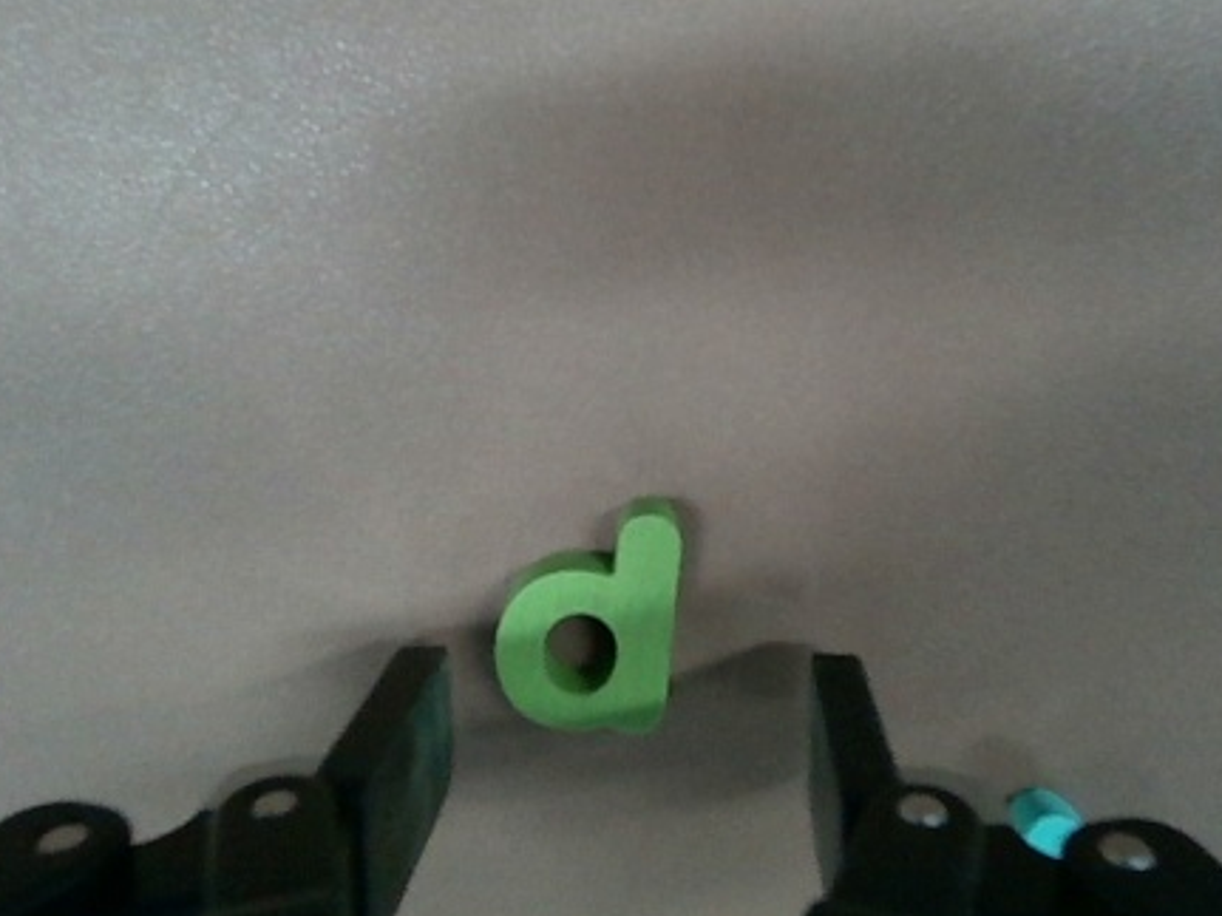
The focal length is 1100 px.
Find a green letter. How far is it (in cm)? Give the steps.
Pixel: (625, 594)
Edge pixels: (508, 604), (672, 620)
Size in pixels = sqrt((672 - 508)^2 + (620 - 604)^2) = 165 px
Actual size ≈ 2.3 cm
Distance = focal length * actual size / size in pixels = 1100 * 2.3 / 165 = 15.3 cm
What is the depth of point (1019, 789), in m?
0.167
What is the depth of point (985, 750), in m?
0.166
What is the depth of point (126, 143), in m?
0.146
